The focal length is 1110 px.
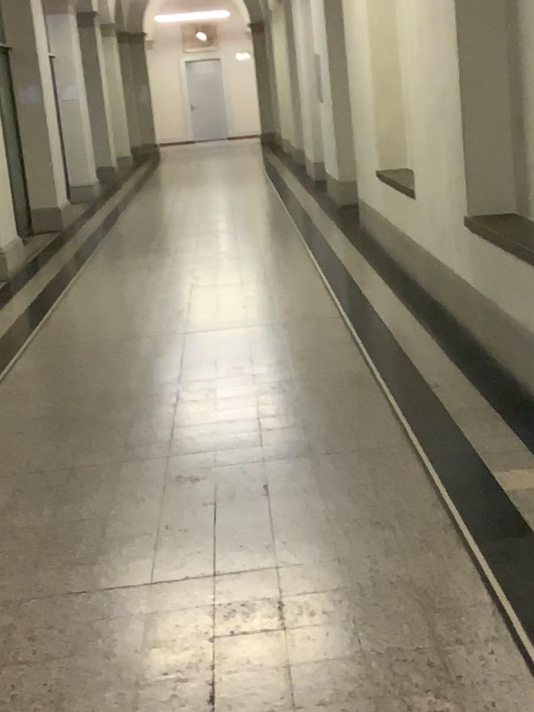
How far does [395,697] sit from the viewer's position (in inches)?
110

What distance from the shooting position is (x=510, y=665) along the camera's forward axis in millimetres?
2867

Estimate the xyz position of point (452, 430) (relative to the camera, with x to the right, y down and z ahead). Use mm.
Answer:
(787, 313, 4710)

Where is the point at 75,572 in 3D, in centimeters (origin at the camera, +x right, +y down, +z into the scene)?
(-62, 70, 372)

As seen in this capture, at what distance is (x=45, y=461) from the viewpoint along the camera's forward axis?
4.80 metres

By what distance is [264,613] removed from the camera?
330 centimetres

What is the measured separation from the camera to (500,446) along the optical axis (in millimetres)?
4450

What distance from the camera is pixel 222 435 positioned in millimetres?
4884

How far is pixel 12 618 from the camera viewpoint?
3437 millimetres

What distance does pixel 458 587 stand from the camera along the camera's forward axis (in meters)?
3.33

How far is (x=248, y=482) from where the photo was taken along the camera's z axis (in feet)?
14.2
